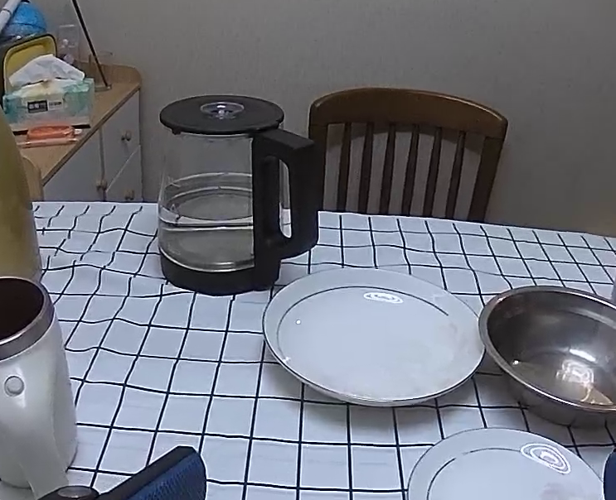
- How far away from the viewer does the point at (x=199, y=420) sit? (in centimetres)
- Roughly 48.0 cm.
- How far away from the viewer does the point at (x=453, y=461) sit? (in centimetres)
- Roughly 44.1 cm.
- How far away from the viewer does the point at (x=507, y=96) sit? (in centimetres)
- Roughly 137.1 cm.
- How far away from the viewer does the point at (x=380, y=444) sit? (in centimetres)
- Roughly 46.5 cm.
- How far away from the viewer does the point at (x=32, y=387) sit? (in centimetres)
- Roughly 34.7 cm.
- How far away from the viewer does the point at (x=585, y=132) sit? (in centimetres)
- Roughly 140.7 cm.
